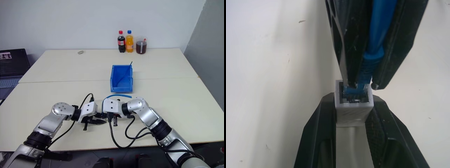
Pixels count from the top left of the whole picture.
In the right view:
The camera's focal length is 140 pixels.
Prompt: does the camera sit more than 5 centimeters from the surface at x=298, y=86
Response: Yes

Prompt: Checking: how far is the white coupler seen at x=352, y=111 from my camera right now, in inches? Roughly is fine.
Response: 3 inches

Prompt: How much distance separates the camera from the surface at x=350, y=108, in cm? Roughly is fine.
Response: 7 centimeters

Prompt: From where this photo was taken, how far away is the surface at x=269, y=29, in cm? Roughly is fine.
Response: 14 centimeters

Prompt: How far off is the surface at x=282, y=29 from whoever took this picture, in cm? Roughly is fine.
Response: 14 centimeters

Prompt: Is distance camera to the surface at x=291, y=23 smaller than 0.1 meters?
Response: No

